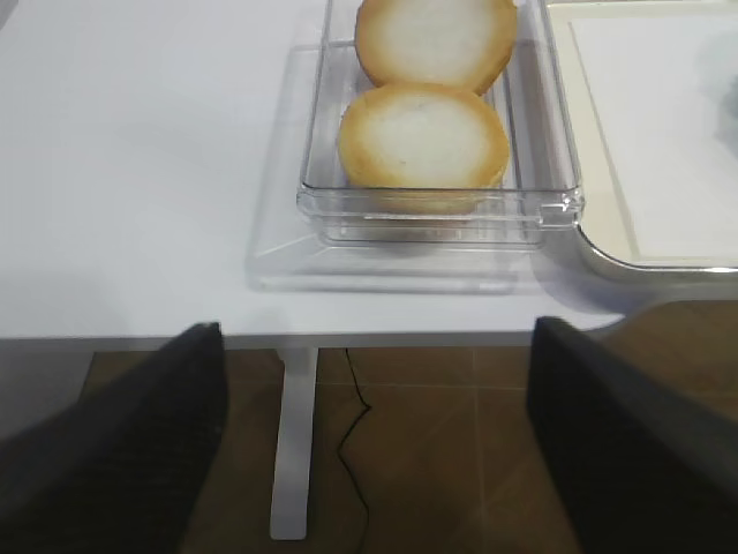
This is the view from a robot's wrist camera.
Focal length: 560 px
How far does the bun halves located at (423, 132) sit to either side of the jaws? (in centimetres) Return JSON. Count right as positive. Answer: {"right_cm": 3.0}
